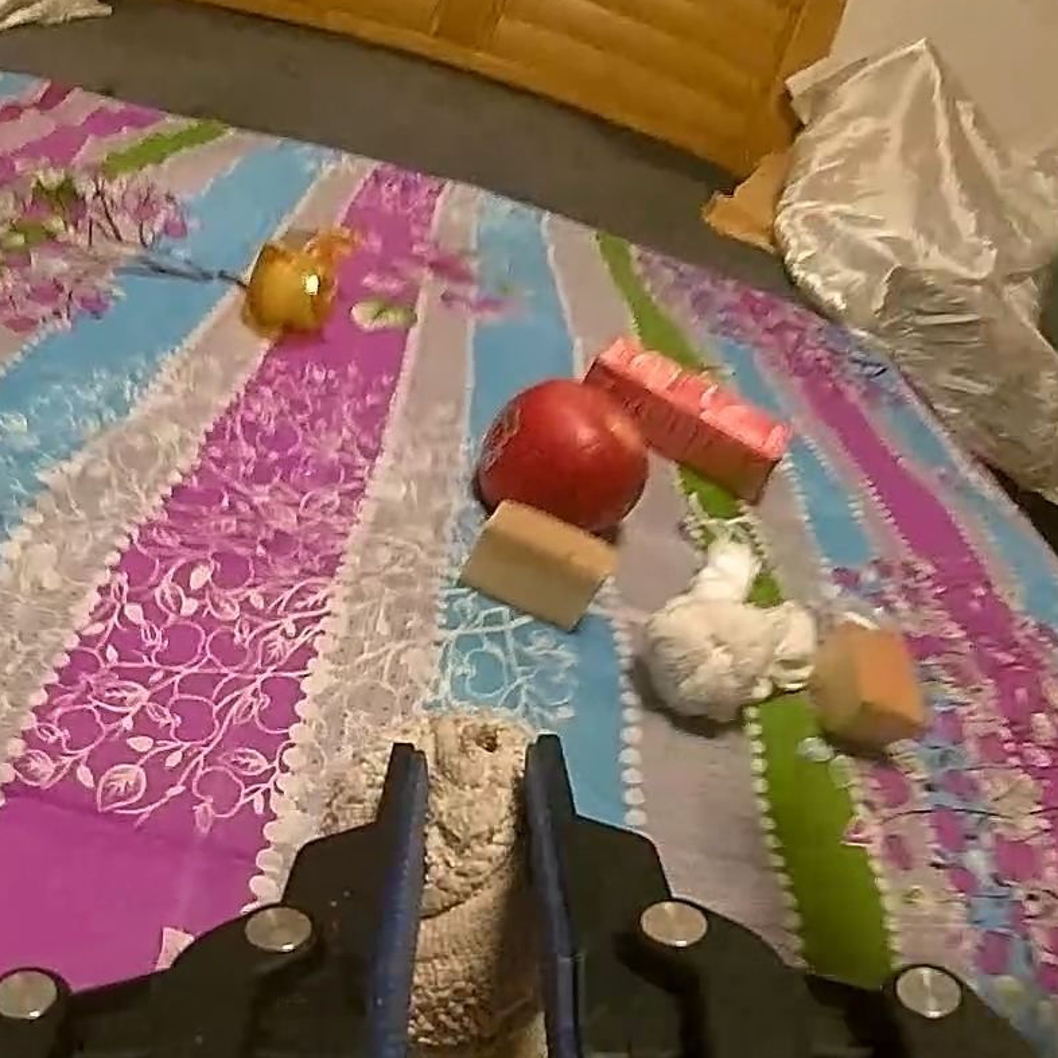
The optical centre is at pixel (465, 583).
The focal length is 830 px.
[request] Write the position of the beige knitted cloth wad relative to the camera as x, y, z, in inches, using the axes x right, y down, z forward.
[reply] (0.0, 1.8, 4.4)
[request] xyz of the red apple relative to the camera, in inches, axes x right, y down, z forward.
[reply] (1.5, -2.1, 14.1)
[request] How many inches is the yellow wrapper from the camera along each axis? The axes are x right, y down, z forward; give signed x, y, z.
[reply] (-4.1, -6.4, 17.3)
